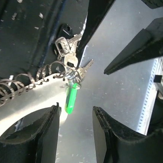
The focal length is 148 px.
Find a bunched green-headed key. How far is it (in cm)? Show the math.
Position in the image: (71, 98)
Opposite edges: (68, 113), (73, 84)
Size in the image = √((73 - 68)² + (113 - 84)²) = 29 px
Real size ≈ 4.5 cm
Distance from the camera = focal length × real size / size in the image = 148 × 4.5 / 29 = 23.0 cm
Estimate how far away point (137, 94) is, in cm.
44.2
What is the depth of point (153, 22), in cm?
13.4
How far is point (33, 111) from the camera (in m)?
0.19
